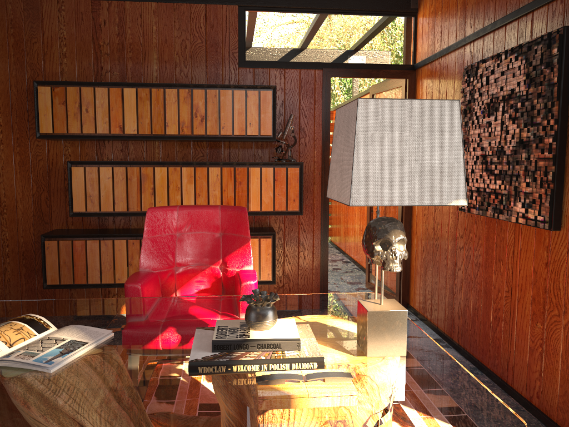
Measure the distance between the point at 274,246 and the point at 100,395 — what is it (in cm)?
246

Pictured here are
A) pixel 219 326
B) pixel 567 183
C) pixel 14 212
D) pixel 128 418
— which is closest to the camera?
pixel 128 418

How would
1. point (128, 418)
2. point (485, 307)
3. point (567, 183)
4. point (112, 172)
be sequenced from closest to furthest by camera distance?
1. point (128, 418)
2. point (567, 183)
3. point (485, 307)
4. point (112, 172)

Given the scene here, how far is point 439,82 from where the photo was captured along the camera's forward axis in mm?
3452

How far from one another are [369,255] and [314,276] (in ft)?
8.52

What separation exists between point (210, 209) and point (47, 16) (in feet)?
6.81

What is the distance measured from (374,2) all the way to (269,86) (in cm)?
112

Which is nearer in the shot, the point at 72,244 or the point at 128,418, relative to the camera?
the point at 128,418

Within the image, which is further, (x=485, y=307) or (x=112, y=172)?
(x=112, y=172)

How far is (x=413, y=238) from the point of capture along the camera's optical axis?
3970 mm

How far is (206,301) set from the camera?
202 cm

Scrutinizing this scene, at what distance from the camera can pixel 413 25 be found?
3882 millimetres

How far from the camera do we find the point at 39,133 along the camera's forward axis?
3.38 m

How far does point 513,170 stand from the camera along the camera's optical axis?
2.44 m

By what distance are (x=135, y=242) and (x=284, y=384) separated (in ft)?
8.35

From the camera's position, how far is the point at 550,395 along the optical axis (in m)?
2.26

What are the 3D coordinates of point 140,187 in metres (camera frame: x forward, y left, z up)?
(3.49, 1.02, 0.19)

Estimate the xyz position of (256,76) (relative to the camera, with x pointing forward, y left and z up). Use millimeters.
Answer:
(3777, 211, 1050)

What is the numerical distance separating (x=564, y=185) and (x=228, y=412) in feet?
5.89

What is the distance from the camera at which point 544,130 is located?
7.21 feet

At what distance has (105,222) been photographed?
12.4 ft

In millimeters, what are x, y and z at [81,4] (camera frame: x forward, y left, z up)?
(3595, 1478, 1526)
